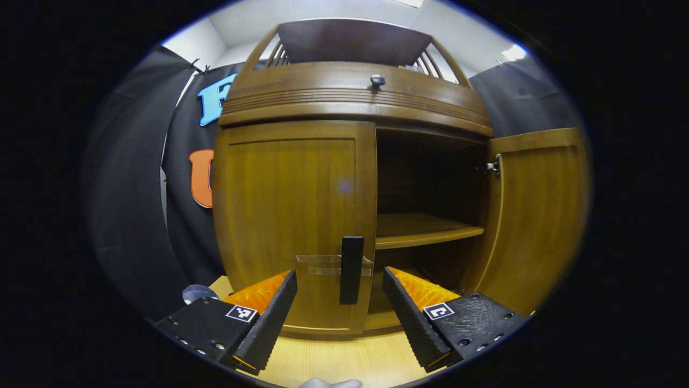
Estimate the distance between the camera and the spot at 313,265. 9.5 inches
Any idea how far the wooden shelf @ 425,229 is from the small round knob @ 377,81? 12.4 inches
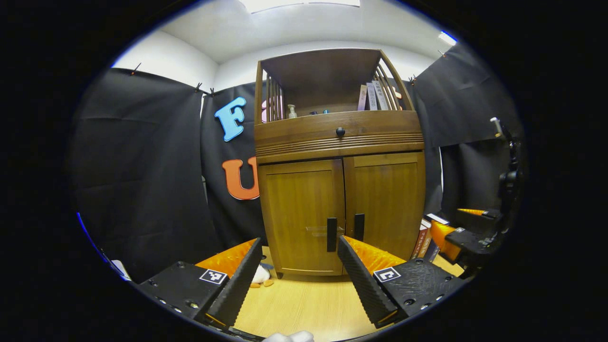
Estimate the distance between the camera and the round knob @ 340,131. 15.2 inches
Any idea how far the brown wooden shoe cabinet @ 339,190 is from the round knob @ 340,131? 7.2 inches
